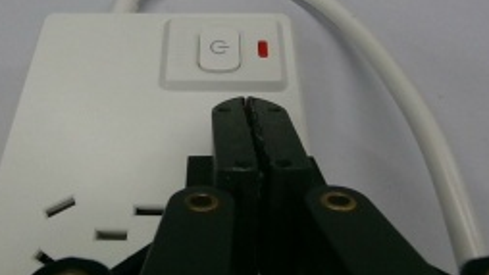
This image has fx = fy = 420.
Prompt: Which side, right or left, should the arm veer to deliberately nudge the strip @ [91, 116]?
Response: left

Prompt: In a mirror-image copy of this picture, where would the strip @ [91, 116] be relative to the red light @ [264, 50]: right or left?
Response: right

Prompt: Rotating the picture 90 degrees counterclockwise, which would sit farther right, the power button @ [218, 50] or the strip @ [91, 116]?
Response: the strip

